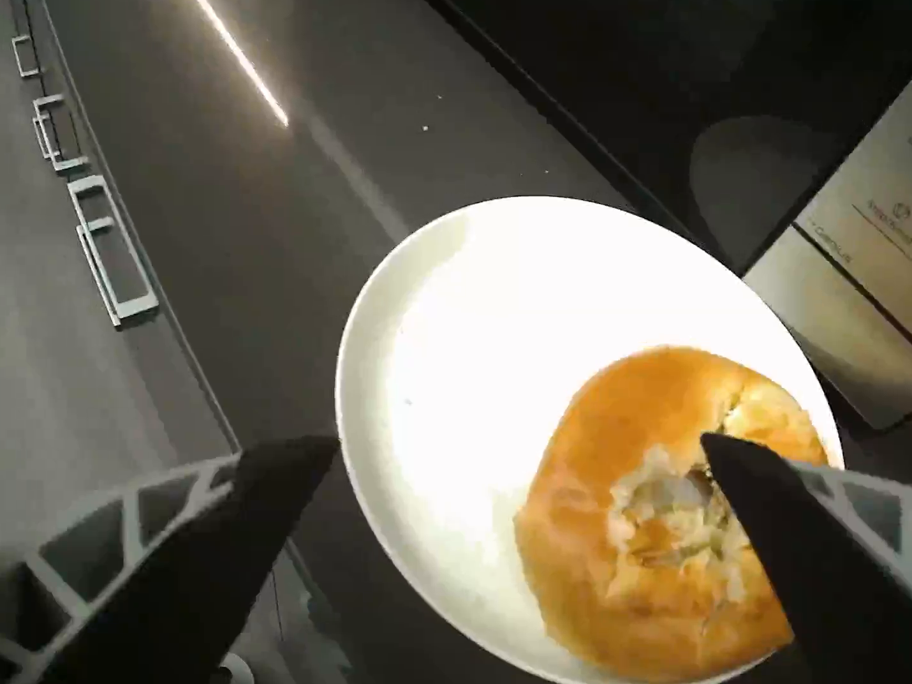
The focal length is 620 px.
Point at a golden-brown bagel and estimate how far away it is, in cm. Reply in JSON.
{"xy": [648, 584], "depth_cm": 15.4}
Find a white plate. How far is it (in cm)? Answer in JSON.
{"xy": [478, 328], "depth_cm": 23.1}
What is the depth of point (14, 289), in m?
1.064
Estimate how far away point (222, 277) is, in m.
0.218
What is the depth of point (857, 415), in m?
0.256
